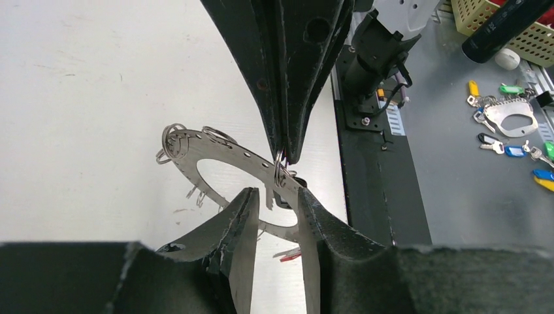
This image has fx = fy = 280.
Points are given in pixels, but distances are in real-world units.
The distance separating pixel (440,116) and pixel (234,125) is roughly 15.9 in.
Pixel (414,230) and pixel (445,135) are 8.5 in apart.
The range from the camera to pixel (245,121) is 17.6 in.
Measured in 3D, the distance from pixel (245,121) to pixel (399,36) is 10.1 in.
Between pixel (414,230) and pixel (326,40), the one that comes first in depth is pixel (326,40).
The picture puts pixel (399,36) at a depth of 16.0 in.
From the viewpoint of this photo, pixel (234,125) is 17.3 in away.
